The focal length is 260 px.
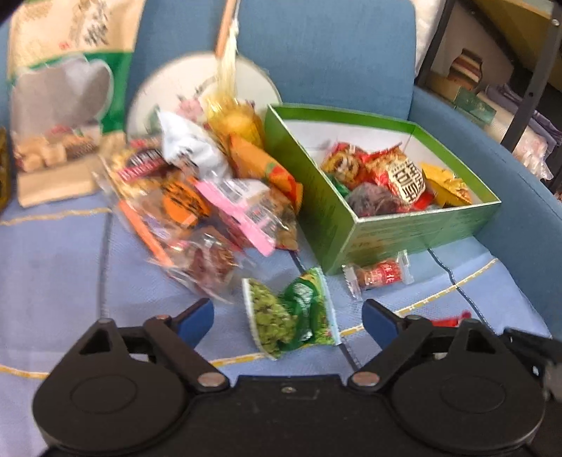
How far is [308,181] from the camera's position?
0.221 metres

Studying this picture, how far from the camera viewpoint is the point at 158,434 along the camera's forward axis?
3.8 centimetres

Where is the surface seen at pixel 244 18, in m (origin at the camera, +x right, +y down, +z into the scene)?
(-0.053, -0.269, 0.228)

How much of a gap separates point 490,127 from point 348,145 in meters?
0.489

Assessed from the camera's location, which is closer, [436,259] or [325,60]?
[436,259]

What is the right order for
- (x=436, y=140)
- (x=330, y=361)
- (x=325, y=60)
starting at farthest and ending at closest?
(x=436, y=140)
(x=325, y=60)
(x=330, y=361)

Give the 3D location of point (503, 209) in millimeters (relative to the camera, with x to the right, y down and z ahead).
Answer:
(303, -45, 277)

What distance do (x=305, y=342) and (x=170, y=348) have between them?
0.111 meters

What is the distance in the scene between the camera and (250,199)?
0.628ft

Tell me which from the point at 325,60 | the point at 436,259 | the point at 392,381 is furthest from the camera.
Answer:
the point at 325,60

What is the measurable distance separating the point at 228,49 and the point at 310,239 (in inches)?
8.97

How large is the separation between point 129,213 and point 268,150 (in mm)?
176

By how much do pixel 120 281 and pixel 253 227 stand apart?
10.9cm

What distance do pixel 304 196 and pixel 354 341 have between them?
0.130 m

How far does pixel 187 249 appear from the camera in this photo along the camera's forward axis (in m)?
0.173

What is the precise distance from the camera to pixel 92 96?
0.572 feet

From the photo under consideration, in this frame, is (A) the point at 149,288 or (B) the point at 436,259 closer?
(A) the point at 149,288

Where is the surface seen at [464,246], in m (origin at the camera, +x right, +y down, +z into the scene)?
(0.236, 0.007, 0.297)

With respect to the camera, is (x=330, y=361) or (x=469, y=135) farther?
(x=469, y=135)

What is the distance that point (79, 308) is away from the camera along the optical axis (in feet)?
0.455

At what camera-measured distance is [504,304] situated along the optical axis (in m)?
0.234

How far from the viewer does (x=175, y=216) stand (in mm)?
179

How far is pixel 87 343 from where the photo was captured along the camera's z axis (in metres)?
0.068
